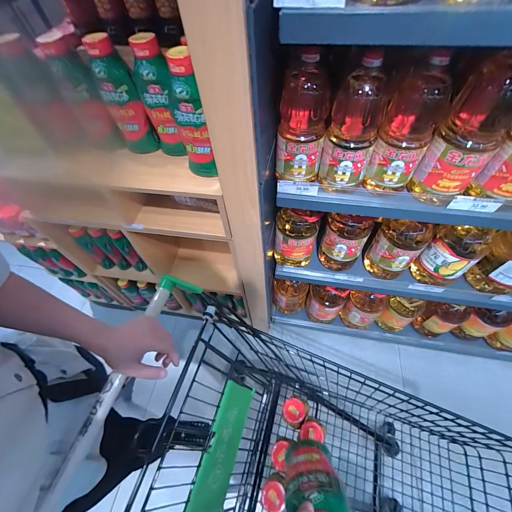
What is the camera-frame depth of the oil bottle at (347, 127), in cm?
55.6
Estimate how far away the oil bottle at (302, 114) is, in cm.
57.1
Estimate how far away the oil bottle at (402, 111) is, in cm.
55.8
